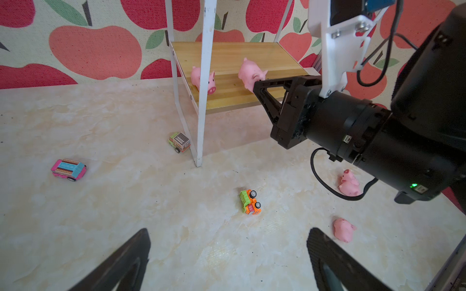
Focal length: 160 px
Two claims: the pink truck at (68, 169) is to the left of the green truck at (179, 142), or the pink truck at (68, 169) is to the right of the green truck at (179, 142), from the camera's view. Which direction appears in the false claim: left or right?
Right.
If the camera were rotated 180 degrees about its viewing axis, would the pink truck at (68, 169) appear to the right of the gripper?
Yes.
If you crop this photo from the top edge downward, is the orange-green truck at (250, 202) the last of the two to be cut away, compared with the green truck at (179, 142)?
Yes.
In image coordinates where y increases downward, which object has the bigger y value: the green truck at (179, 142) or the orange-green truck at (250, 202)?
The orange-green truck.
